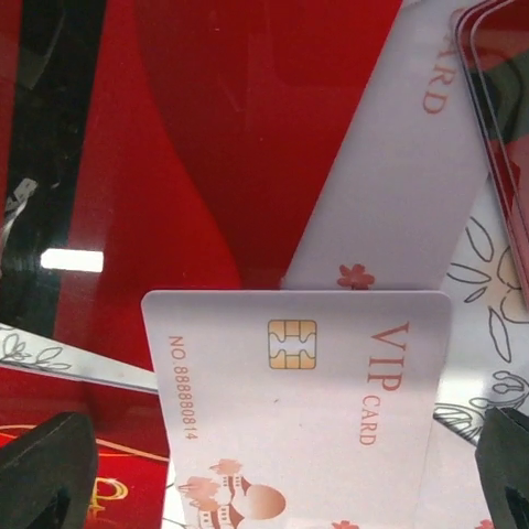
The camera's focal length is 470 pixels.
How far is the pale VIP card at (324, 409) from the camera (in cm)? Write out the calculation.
Actual span ≈ 5.5 cm
Edge pixels: (163, 409), (431, 409)
Span in the image = 431 - 163 = 268 px
Depth = focal length · actual span / span in the image = 470 · 5.5 / 268 = 9.6 cm
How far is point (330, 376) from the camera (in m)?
0.092
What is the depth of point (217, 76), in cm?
6.7
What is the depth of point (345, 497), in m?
0.109
